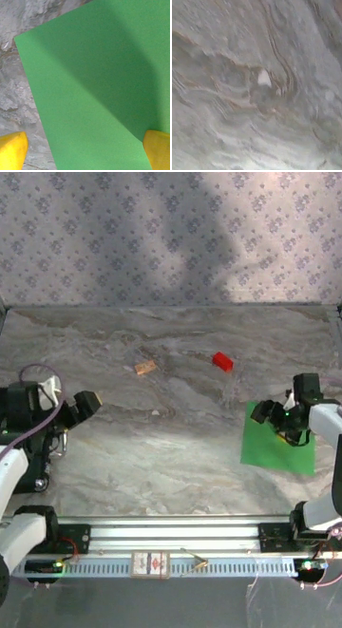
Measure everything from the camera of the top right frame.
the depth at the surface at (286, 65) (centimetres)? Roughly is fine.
34 centimetres
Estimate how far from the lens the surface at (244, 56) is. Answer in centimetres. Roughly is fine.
29 centimetres
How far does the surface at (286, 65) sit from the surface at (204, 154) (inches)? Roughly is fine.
6 inches
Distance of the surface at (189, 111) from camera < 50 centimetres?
Yes
